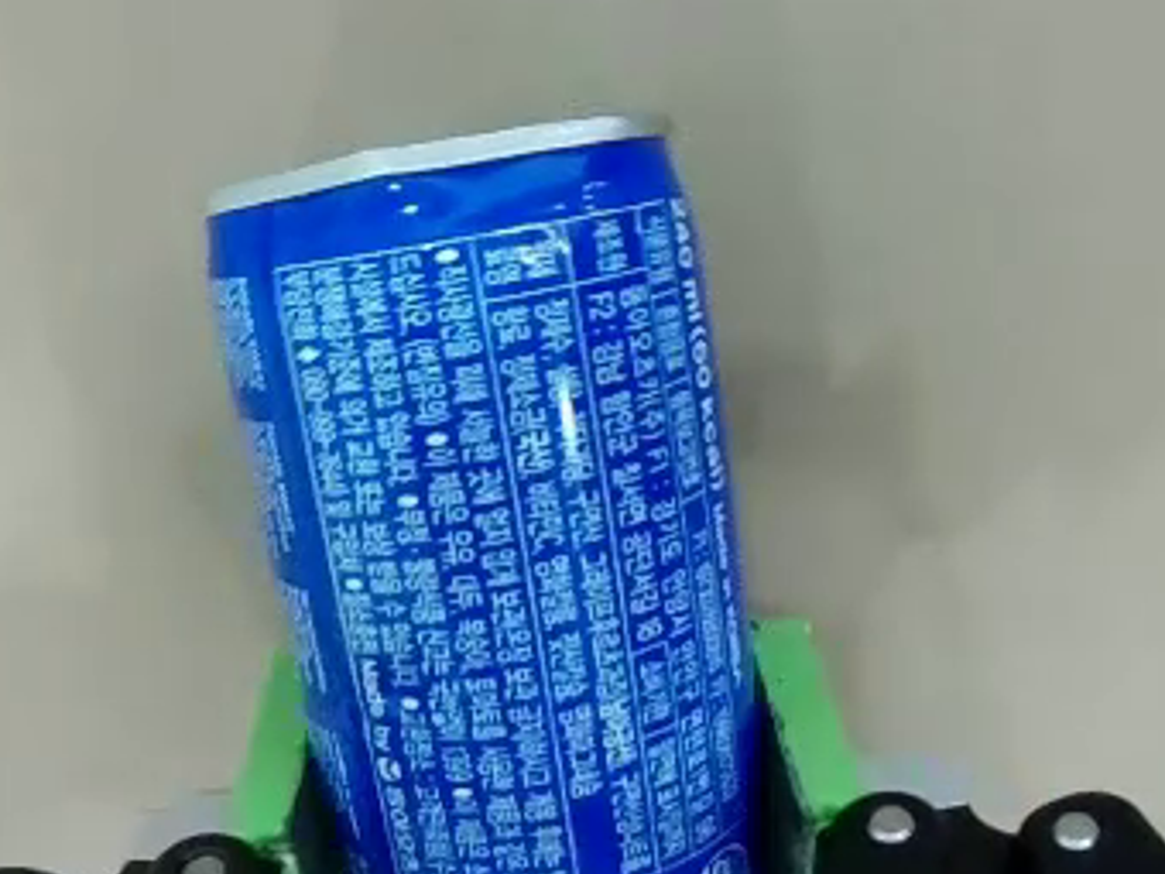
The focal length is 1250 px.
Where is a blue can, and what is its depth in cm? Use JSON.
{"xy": [464, 323], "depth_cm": 10.0}
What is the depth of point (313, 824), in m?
0.12
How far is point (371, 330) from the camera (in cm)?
10.2
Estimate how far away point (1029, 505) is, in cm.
13.2
